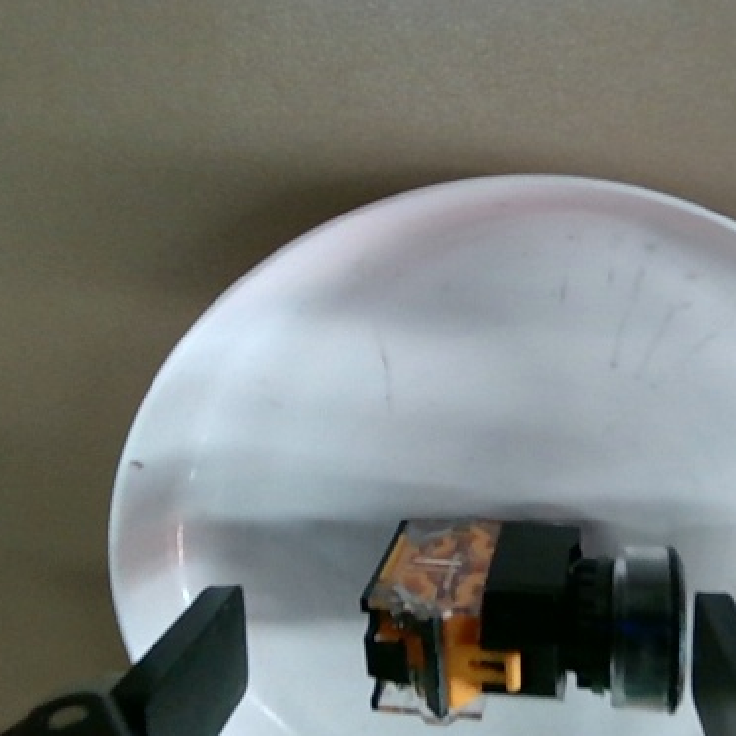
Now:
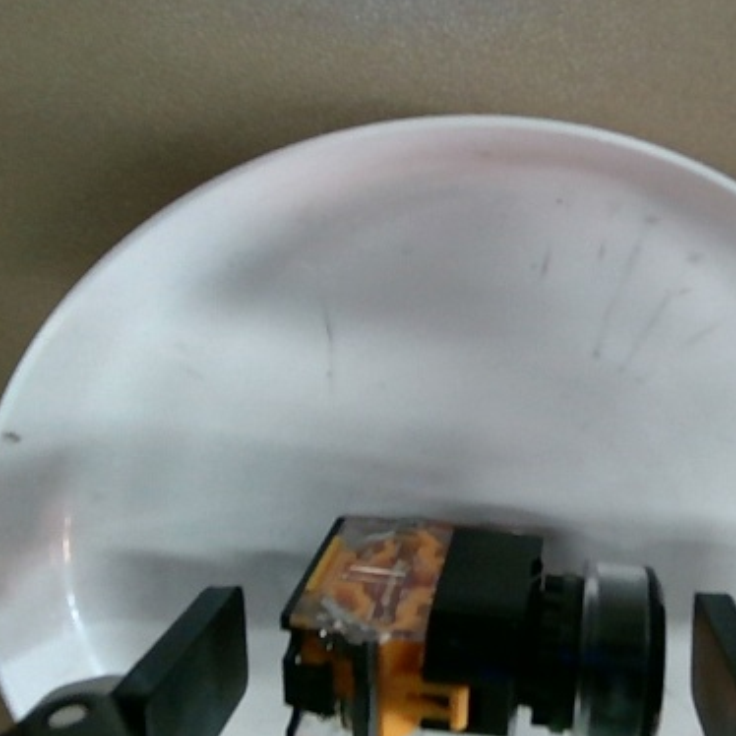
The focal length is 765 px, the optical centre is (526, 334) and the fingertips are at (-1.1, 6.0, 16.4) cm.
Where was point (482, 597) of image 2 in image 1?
[527, 579]
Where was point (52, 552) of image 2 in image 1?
[170, 556]
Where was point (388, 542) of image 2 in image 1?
[446, 538]
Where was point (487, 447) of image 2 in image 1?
[525, 451]
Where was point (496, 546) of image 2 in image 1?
[538, 537]
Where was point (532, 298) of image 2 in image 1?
[554, 321]
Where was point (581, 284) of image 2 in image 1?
[595, 306]
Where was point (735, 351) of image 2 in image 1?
[735, 354]
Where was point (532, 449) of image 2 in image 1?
[564, 450]
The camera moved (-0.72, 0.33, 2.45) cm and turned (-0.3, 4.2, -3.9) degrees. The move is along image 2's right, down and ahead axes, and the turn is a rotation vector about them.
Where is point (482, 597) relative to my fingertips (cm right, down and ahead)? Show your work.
In image 1: (527, 579)
Lens distortion: small
Without the rotation = (527, 579) rotated by (0.3, -4.2, 3.9) degrees = (454, 573)
Shift in x = 454 - 482 = -28 px
Pixels from centre = 454 - 526 = -72 px
Depth = (focal length · move right - pixels from centre · move ahead) / shift = (765 · (-0.72) - (-72) · 2.45) / (-28) = (-550.8 - (-176.4)) / (-28) = -374.4 / (-28) = 13.4 cm
Right of the camera = (x - centre x) · depth / focal length = (482 - 526) · 13.4 / 765 = -0.8 cm
Down from the camera = (y - centre y) · depth / focal length = (597 - 334) · 13.4 / 765 = 4.6 cm
From the fingertips = (right, down, depth) - fingertips = (-0.8, 4.6, 13.4) - (-1.1, 6.0, 16.4) = (0.3, -1.4, -3.0) cm
Between the fingers? maybe
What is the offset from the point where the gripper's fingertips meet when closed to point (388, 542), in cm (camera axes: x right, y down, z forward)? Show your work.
In image 1: (446, 538)
Lens distortion: small, but there's too little parallax to triangulate reliably
Depth by eye ≈ 15.1 cm
Right of the camera = (x - centre x) · depth / focal length = (388 - 526) · 15.1 / 765 = -2.7 cm
Down from the camera = (y - centre y) · depth / focal length = (542 - 334) · 15.1 / 765 = 4.1 cm
From the fingertips = (right, down, depth) - fingertips = (-2.7, 4.1, 15.1) - (-1.1, 6.0, 16.4) = (-1.6, -1.9, -1.3) cm
Between the fingers? no
